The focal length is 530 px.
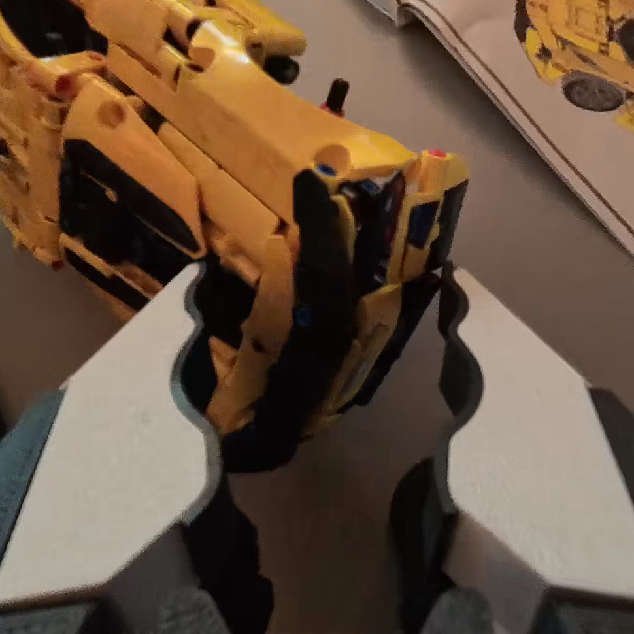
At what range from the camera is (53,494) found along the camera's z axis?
7.4cm

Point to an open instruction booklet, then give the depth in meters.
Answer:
(589, 49), 0.271 meters

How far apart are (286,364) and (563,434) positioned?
0.072 metres

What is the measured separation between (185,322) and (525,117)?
22.1 centimetres

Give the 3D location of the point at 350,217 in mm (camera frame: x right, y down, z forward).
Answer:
(8, -21, 112)

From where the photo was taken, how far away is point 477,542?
0.066 m

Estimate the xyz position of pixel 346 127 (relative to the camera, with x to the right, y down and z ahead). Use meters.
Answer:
(0.007, -0.043, 0.121)

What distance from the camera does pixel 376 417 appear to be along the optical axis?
8.57 inches

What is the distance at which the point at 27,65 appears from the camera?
0.159m

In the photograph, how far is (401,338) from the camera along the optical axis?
160 millimetres

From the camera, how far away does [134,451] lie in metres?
0.080

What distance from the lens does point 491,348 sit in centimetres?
10.0

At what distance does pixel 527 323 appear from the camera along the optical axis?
22.7cm
